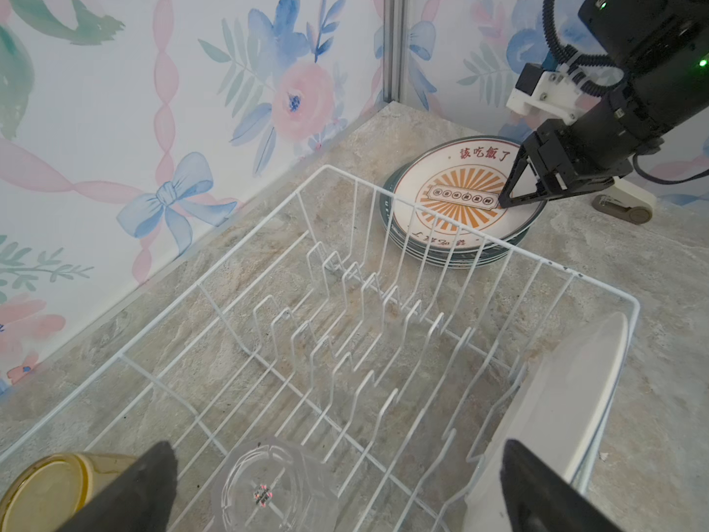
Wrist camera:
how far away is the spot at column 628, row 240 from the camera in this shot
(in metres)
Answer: 0.455 m
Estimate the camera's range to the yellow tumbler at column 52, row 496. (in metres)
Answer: 0.215 m
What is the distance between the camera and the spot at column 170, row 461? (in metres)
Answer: 0.087 m
